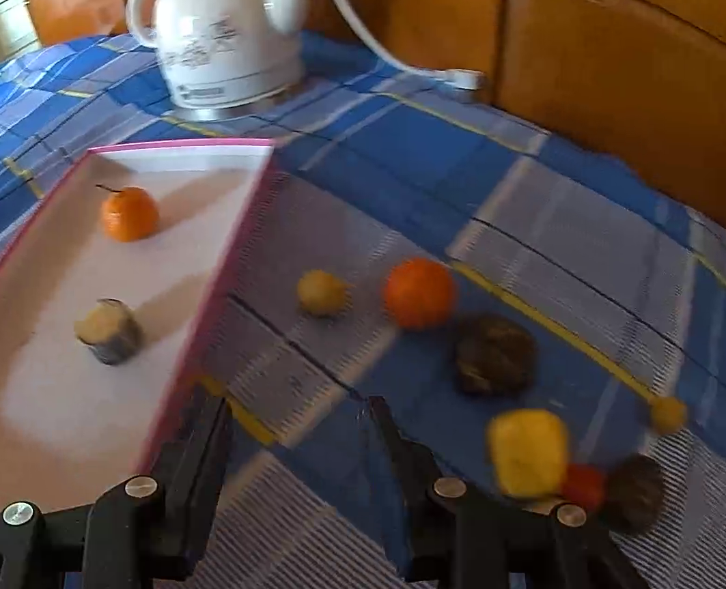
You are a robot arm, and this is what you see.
The scene depth at the surface at (446,80) is 0.39 metres.
Going straight from the surface at (446,80) to the surface at (485,373) covers 0.32 metres.
The surface at (352,69) and the surface at (485,373) differ in depth, and the closer of them is the surface at (485,373).
The distance of the surface at (44,454) from the surface at (237,293) is about 0.15 metres.
Along the camera's viewing axis, the surface at (44,454) is 0.17 metres out.
The picture puts the surface at (539,173) at a depth of 0.33 metres.
In this image, the depth of the surface at (605,464) is roughly 0.19 metres.
The scene depth at the surface at (237,293) is 0.25 metres.
